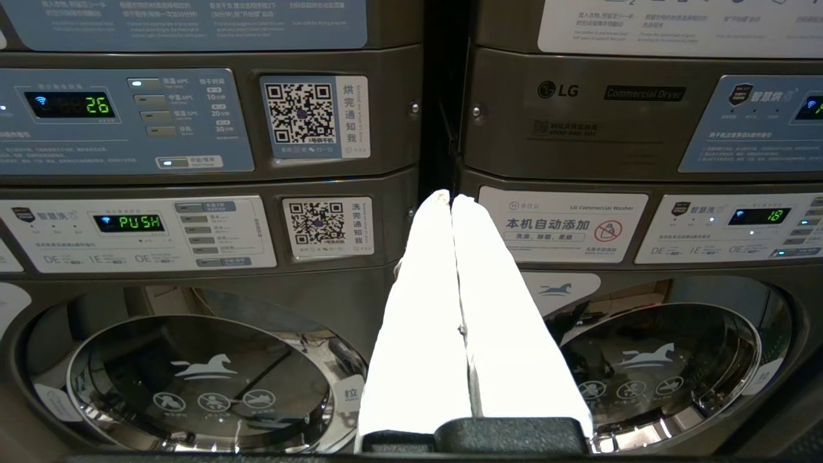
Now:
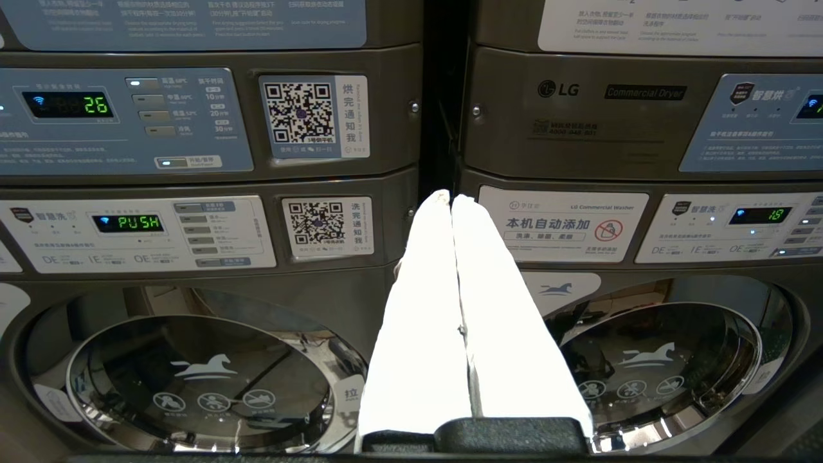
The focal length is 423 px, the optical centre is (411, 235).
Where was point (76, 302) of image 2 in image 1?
[77, 302]
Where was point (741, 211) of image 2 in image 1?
[740, 211]
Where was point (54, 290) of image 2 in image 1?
[55, 290]
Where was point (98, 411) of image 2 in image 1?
[98, 411]
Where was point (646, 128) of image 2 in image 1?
[645, 129]
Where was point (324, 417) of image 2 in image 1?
[324, 417]
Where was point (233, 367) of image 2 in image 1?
[233, 367]
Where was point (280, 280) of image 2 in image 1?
[280, 280]
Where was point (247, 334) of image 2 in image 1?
[248, 334]
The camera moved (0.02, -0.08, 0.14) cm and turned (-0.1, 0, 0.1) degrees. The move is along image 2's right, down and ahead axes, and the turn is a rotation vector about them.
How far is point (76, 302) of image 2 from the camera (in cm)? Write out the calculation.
Match in image 1: (77, 302)
Lens distortion: small
Without the rotation = (77, 302) rotated by (0.1, 0, -0.1) degrees = (77, 302)
Parallax in x = 77 - 76 = 1 px, too small to triangulate
Estimated depth ≈ 55.5 cm
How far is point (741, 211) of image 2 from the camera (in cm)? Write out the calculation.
Match in image 1: (740, 211)
Lens distortion: small
Without the rotation = (740, 211) rotated by (0.1, 0, -0.1) degrees = (740, 210)
Parallax in x = 740 - 741 = -1 px, too small to triangulate
Estimated depth ≈ 49.0 cm
